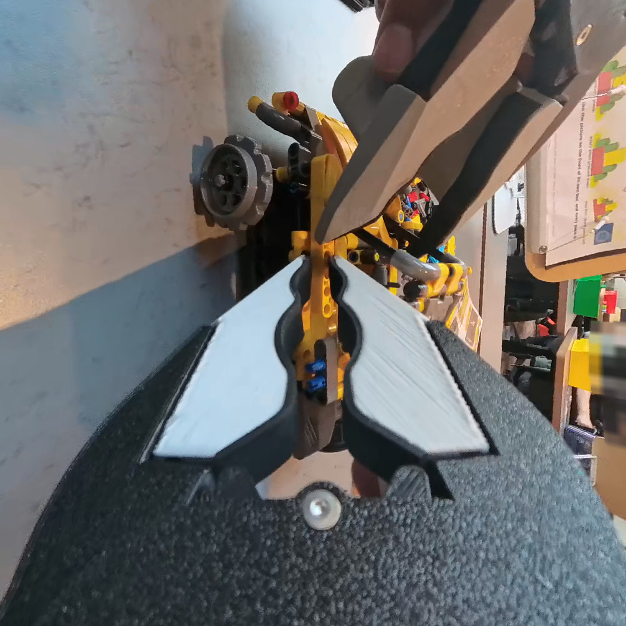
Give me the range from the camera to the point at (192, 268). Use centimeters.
The depth is 15.8 cm.

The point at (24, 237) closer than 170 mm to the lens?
Yes.

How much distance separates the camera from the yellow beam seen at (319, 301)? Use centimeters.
15.3 cm from the camera.

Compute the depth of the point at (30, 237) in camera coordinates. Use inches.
4.5 in.

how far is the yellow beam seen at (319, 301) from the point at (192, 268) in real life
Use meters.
About 0.062 m.

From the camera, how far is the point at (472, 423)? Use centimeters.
About 7.0 cm.

